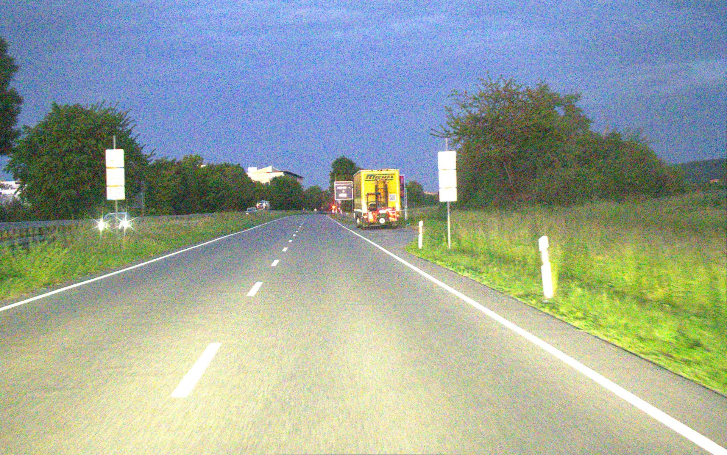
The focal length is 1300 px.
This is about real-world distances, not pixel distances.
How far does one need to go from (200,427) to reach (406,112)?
1404 inches

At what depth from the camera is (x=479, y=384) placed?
11329 mm

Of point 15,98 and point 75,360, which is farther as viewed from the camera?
point 15,98

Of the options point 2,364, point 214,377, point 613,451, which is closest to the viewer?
point 613,451

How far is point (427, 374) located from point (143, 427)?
3.56m

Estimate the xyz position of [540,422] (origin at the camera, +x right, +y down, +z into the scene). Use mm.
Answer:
(1296, 1425, 9353)

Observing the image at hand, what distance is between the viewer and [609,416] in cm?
952

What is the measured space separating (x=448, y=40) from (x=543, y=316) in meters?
26.7

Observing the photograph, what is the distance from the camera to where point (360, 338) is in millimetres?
15230

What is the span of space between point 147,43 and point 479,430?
36.4 metres

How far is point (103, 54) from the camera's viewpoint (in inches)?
1721

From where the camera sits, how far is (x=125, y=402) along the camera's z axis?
10.3 metres

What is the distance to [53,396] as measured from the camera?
34.6 ft

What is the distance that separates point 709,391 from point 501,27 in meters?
33.7

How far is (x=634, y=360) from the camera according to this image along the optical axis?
12.9 meters

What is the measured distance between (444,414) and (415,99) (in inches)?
1373

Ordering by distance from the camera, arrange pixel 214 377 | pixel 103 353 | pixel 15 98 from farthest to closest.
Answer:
pixel 15 98 → pixel 103 353 → pixel 214 377

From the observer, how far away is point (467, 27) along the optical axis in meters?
43.6

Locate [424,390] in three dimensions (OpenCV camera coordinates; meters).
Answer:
(0.53, 1.40, 10.91)

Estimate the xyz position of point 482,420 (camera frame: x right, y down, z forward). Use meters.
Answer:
(0.87, 1.41, 9.33)

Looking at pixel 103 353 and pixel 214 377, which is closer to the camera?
pixel 214 377

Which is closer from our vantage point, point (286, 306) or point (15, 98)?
point (286, 306)

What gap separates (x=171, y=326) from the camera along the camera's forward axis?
16710mm
